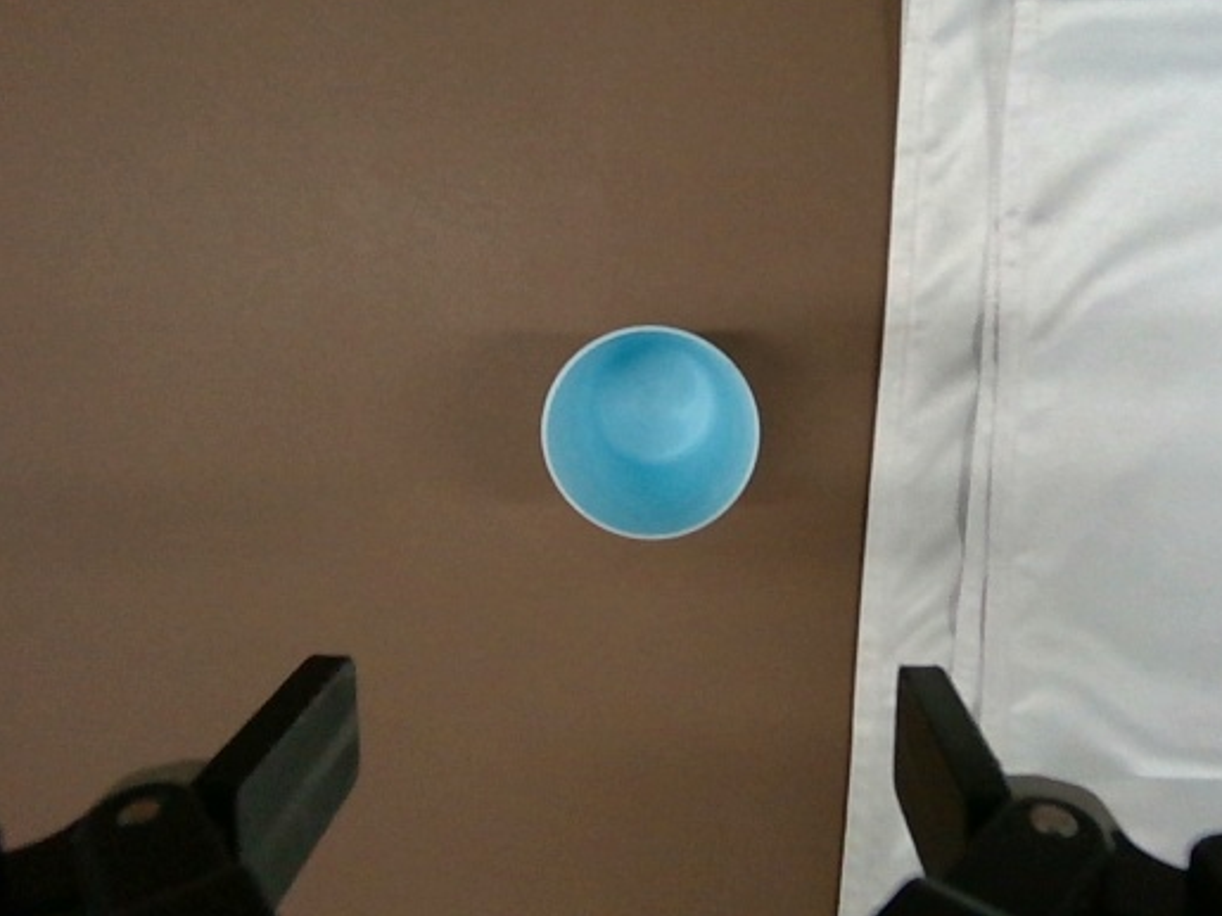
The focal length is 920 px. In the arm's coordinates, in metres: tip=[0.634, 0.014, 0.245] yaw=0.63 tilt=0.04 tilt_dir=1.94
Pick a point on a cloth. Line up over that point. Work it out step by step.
Cloth: pixel (1178, 148)
Where the gripper would land: (657, 482)
Error right in the picture: about 0.231 m
Error up in the picture: about 0.139 m
Picture right, in the arm's axes = (cos(yaw), sin(yaw)) = (cos(0.63), sin(0.63)) = (0.808, 0.589)
Picture up, in the arm's axes = (-sin(yaw), cos(yaw)) = (-0.589, 0.808)
Move = error right * picture right + error up * picture up = 0.231 * (0.808, 0.589) + 0.139 * (-0.589, 0.808) = (0.105, 0.248) m
New position = tip + move = (0.634, 0.014) + (0.105, 0.248) = (0.739, 0.262) m
Distance to move = sqrt(0.105^2 + 0.248^2) = 0.269 m
Lined up before the move (within 0.02 m)? 0.269 >= 0.02, so no
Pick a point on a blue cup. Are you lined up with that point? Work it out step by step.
Blue cup: pixel (648, 418)
Where the gripper would land: (657, 482)
Error right in the picture: about -0.003 m
Error up in the picture: about 0.025 m
Picture right, in the arm's axes = (cos(yaw), sin(yaw)) = (cos(0.63), sin(0.63)) = (0.808, 0.589)
Picture up, in the arm's axes = (-sin(yaw), cos(yaw)) = (-0.589, 0.808)
Move = error right * picture right + error up * picture up = -0.003 * (0.808, 0.589) + 0.025 * (-0.589, 0.808) = (-0.017, 0.018) m
New position = tip + move = (0.634, 0.014) + (-0.017, 0.018) = (0.617, 0.032) m
Distance to move = sqrt((-0.017)^2 + 0.018^2) = 0.025 m
Lined up (within 0.02 m)? 0.025 >= 0.02, so no
